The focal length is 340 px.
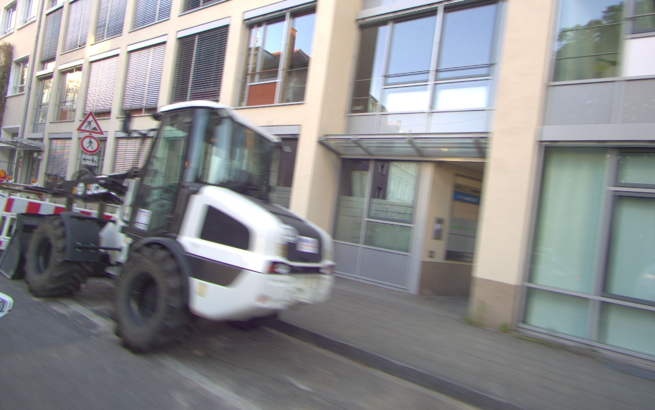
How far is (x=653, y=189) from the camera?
485 centimetres

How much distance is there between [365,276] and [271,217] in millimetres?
5330

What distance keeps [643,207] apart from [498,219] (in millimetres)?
1966

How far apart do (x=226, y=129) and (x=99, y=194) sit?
7.90ft

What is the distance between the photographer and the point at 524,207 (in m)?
5.51

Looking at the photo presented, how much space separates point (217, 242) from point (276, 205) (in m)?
1.19

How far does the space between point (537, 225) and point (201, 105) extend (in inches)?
223

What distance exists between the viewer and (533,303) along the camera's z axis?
19.2ft

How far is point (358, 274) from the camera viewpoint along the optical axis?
27.1 ft

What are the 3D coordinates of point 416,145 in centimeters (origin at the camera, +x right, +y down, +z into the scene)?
(188, -141, 722)

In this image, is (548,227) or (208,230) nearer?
(208,230)

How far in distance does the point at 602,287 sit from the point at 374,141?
5063 mm

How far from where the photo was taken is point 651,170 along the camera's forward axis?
5.03 m

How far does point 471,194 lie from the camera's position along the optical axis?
7989mm

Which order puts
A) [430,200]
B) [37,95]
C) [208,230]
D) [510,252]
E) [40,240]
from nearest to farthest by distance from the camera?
[208,230]
[40,240]
[510,252]
[430,200]
[37,95]

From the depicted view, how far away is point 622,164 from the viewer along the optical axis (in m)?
5.17

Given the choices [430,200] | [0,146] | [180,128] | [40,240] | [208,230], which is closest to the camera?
[208,230]

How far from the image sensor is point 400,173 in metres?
7.93

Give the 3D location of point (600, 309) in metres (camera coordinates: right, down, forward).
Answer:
(4.19, 1.42, 5.20)

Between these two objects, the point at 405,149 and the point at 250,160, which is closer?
the point at 250,160

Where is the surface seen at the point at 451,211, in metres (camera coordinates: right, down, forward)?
(2.84, -0.06, 7.76)

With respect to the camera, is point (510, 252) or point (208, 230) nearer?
point (208, 230)

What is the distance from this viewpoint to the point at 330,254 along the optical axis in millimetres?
3939
